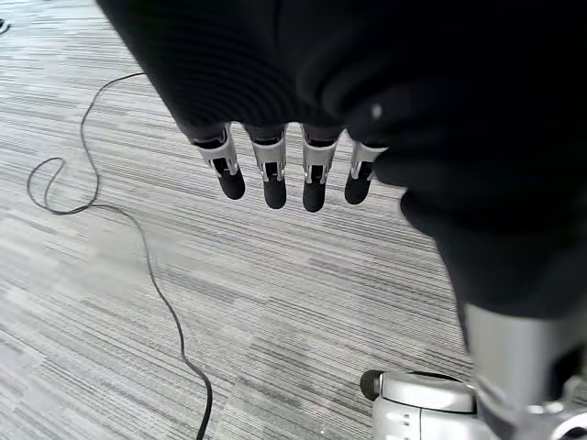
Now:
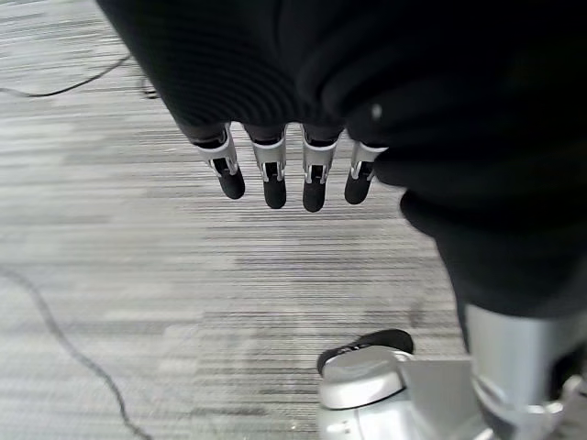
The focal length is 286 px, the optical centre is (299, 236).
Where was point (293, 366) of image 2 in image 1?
[337, 374]
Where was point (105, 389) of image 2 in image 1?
[173, 333]
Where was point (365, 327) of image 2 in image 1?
[421, 364]
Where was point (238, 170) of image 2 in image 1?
on the gripper
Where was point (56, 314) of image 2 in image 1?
[155, 259]
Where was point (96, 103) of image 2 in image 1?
hidden
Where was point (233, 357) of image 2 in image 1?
[284, 345]
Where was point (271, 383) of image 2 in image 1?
[312, 383]
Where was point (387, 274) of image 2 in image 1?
hidden
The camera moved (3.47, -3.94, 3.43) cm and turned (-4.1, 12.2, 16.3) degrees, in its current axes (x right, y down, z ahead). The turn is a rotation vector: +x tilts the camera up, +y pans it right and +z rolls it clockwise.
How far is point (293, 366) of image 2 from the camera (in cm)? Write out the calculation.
Match in image 1: (337, 374)
Lens distortion: small
Without the rotation = (337, 374) rotated by (4.1, -12.2, -16.3) degrees = (309, 341)
Disparity in y = 341 - 366 = -25 px
Pixels from centre = 341 - 236 = 105 px
Depth = (focal length * move down - pixels from centre * move ahead) / disparity = (286 * (-3.94) - 105 * 3.43) / (-25) = (-1126.84 - 360.15) / (-25) = -1486.99 / (-25) = 59.5 cm
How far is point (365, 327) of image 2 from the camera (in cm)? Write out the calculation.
Match in image 1: (421, 364)
Lens distortion: small
Without the rotation = (421, 364) rotated by (4.1, -12.2, -16.3) degrees = (377, 305)
Disparity in y = 305 - 327 = -22 px
Pixels from centre = 305 - 236 = 69 px
Depth = (focal length * move down - pixels from centre * move ahead) / disparity = (286 * (-3.94) - 69 * 3.43) / (-22) = (-1126.84 - 236.67) / (-22) = -1363.51 / (-22) = 62.0 cm
